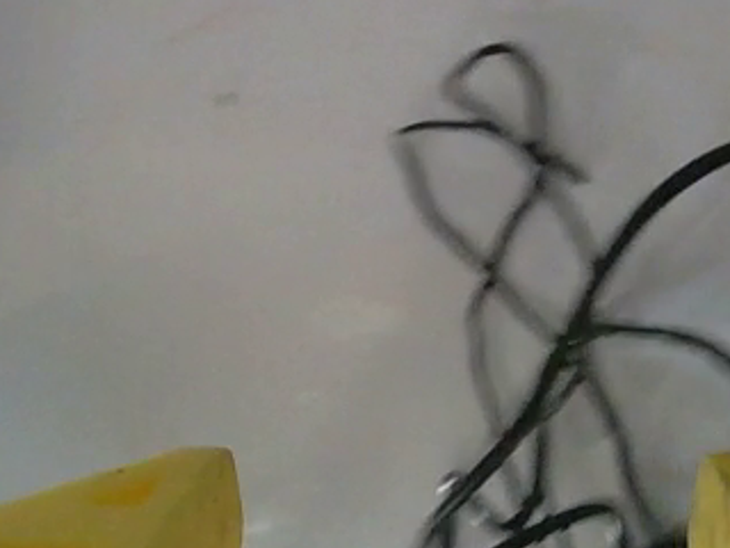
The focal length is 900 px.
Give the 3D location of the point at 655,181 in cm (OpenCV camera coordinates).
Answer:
(4.8, -1.5, 14.3)

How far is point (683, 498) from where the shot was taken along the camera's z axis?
6.42 inches

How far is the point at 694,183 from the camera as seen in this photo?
139 millimetres

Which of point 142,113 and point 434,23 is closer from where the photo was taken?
point 434,23

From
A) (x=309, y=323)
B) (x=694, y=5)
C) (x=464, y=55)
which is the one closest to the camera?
(x=694, y=5)

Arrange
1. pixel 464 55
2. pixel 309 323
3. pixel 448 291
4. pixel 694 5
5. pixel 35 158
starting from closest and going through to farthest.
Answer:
1. pixel 694 5
2. pixel 464 55
3. pixel 448 291
4. pixel 309 323
5. pixel 35 158

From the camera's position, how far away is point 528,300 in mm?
169

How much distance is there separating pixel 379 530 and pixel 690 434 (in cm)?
8.9

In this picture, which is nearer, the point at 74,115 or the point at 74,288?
the point at 74,115

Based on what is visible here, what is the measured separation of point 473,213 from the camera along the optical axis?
0.556ft

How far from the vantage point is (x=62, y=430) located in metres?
0.303

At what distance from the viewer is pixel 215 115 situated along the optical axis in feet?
0.674

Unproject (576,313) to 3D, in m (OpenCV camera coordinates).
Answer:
(0.039, 0.007, 0.163)

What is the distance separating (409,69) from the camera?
167mm

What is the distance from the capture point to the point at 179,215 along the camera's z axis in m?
0.226

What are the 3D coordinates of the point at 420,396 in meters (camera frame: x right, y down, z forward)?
(0.012, 0.026, 0.196)

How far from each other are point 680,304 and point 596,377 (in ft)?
0.079

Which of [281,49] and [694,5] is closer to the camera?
[694,5]

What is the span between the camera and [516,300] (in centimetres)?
17.0

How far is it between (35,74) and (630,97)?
0.169m

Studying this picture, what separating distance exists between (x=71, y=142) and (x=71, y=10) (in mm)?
37

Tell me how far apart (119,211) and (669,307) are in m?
0.149
